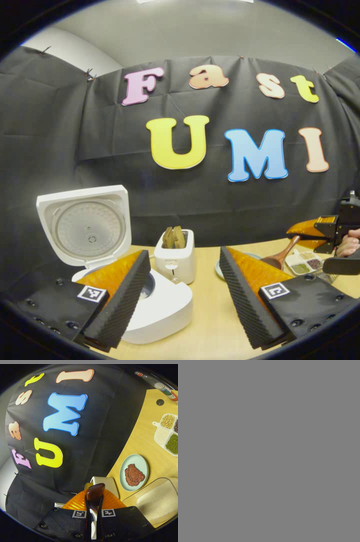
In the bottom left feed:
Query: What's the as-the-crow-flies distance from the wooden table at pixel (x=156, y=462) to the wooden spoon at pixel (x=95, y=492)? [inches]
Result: 12.6
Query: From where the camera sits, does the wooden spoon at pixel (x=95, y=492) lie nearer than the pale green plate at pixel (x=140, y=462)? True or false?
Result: True.
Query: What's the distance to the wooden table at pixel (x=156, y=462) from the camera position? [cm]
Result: 24.4
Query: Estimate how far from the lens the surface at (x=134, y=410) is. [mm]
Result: 436
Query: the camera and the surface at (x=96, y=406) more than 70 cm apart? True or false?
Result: False.
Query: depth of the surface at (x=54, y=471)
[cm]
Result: 76.2
